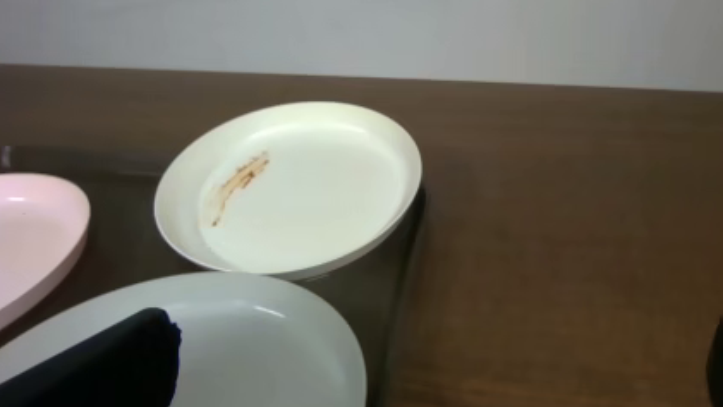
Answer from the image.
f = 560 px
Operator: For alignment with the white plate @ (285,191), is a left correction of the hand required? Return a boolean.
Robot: True
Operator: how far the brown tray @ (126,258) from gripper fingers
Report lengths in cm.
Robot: I'd put it at 35 cm.
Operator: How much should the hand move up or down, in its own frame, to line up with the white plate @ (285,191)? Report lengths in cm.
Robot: Move the gripper 14 cm down.
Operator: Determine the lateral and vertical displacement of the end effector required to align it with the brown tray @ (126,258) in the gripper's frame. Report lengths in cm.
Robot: Move the gripper 21 cm left and 16 cm down.
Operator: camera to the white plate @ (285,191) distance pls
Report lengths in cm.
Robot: Around 42 cm.
